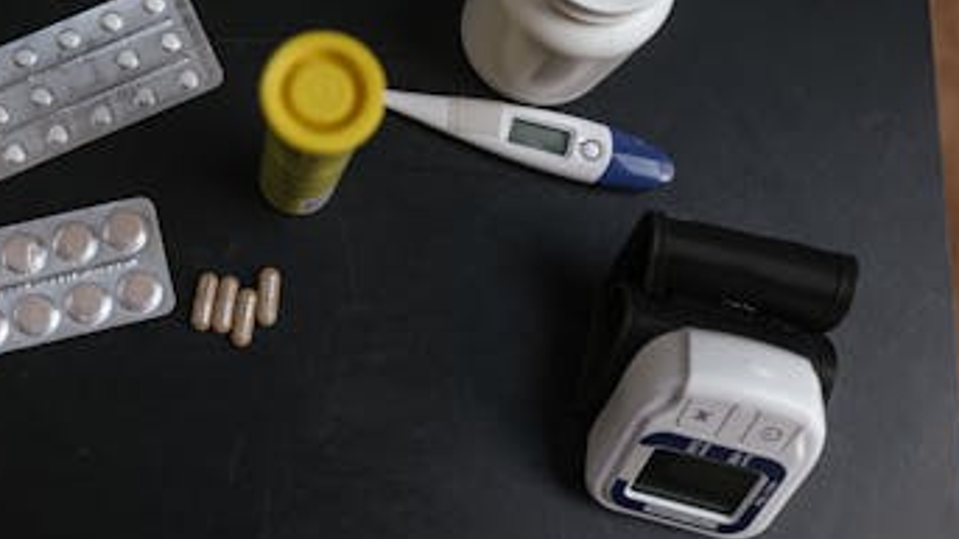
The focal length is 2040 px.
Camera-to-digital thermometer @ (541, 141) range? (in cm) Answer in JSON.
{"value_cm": 68.5}
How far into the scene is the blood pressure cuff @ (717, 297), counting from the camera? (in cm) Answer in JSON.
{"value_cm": 64.3}
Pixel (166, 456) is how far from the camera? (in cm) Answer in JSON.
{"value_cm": 66.4}
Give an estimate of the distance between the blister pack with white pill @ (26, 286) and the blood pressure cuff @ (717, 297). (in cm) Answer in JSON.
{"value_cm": 22.4}
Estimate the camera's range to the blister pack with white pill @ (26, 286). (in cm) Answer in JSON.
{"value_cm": 67.6}
